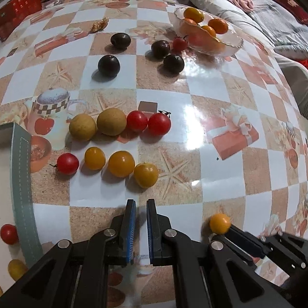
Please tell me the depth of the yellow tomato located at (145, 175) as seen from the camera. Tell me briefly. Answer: Maybe 12 cm.
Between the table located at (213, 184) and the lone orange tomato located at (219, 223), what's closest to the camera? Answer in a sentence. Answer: The lone orange tomato is in front.
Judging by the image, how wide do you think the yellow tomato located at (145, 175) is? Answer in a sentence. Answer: It's about 2 cm across.
